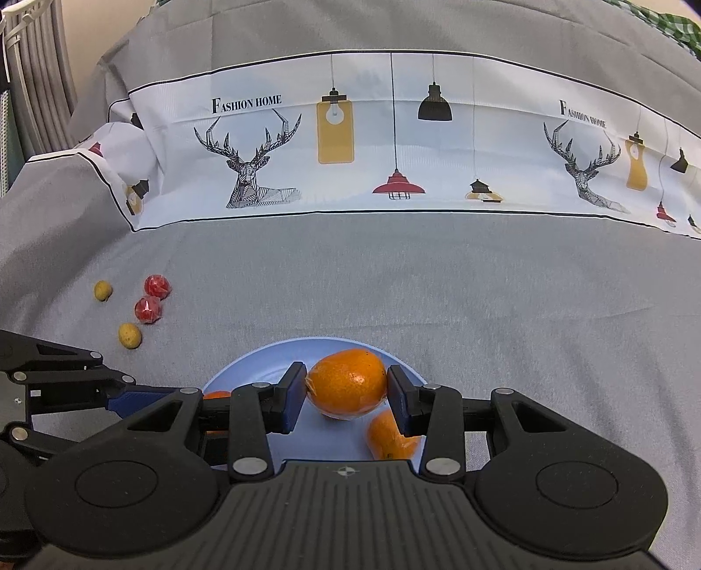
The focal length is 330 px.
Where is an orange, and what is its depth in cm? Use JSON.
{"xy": [346, 384], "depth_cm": 13.7}
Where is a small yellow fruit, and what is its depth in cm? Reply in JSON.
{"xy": [130, 335], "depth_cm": 28.7}
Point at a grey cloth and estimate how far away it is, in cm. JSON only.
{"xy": [578, 313], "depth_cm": 29.4}
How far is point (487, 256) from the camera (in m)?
0.37
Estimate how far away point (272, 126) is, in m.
0.50
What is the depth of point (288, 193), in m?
0.50
